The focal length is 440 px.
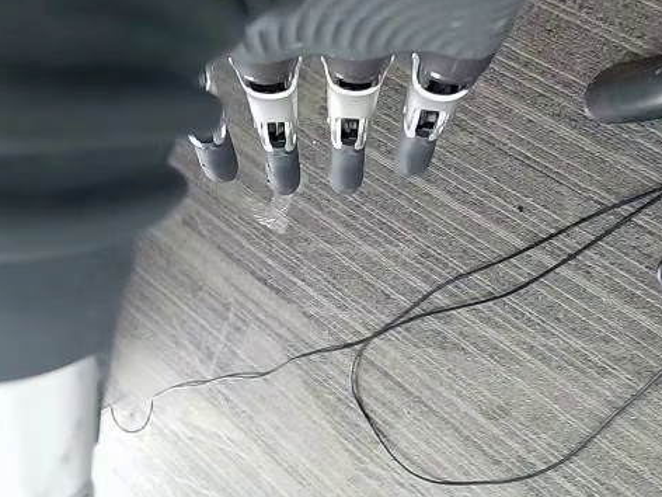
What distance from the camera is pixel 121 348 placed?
1.326 m

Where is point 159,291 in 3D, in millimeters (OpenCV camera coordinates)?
(-443, 110, 1117)

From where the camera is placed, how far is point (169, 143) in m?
0.063

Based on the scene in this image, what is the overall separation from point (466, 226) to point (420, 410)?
37.7cm

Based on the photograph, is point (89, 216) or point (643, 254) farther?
point (643, 254)

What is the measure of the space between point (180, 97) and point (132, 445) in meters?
1.766

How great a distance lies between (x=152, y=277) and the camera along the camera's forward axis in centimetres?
111.0

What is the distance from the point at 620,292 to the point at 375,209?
36.8cm

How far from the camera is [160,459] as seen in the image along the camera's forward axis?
4.758 feet

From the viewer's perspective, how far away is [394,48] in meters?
0.102

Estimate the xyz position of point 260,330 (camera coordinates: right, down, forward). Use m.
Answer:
(-0.159, 0.184, 0.978)

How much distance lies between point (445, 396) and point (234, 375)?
52.1cm

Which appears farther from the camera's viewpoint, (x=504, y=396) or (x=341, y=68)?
(x=504, y=396)

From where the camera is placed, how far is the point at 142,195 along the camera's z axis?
6.2 centimetres

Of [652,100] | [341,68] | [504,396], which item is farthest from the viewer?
[504,396]

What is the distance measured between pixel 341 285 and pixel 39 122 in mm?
791

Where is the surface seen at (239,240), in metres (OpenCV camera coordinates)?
(-0.193, -0.016, 0.916)

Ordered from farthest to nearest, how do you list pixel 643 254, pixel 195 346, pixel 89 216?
pixel 195 346
pixel 643 254
pixel 89 216

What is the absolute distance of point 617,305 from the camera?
0.636 m

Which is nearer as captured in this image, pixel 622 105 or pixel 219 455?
pixel 622 105

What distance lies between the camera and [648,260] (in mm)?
602

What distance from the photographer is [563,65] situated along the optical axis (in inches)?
22.34

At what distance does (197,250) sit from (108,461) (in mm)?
1218
